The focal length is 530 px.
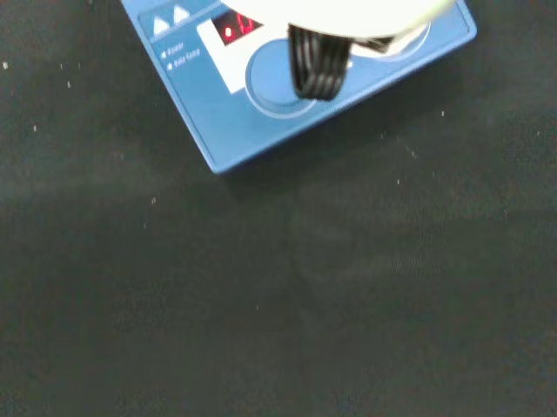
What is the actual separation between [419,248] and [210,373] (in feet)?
0.423

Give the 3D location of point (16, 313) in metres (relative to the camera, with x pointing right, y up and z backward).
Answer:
(-0.154, -0.061, -0.312)

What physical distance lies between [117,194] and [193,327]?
9.4 centimetres

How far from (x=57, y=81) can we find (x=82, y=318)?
0.158 m

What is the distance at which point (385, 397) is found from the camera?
0.263 metres

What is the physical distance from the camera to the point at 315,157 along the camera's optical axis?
0.303 meters

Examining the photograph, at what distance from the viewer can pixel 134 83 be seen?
341 millimetres

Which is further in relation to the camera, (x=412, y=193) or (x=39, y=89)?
(x=39, y=89)

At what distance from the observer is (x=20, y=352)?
30.5cm

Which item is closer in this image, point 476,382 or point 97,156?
point 476,382

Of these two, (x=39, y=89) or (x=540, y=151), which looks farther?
(x=39, y=89)

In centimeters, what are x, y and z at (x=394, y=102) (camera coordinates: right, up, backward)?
(6.4, 6.1, -30.3)

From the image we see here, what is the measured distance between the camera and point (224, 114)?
0.945ft

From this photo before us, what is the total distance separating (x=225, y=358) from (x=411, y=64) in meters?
0.182

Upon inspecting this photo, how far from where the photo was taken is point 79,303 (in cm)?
30.8

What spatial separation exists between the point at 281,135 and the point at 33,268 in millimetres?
168

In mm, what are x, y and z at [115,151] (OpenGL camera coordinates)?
(-102, 36, -330)

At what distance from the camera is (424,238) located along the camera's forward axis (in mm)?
280

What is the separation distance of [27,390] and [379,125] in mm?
246

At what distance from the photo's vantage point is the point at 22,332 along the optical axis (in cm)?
30.9

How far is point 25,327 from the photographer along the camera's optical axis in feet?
1.014
